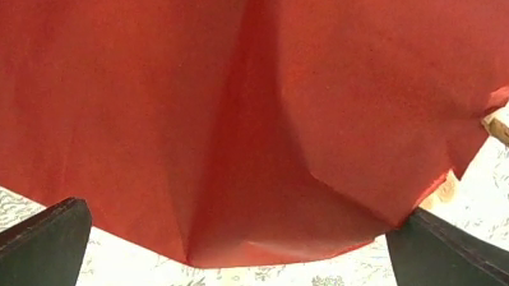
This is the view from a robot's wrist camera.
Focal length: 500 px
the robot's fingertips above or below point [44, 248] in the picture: Above.
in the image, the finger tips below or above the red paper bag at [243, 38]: Below.
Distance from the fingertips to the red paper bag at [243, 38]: 2.4 inches.
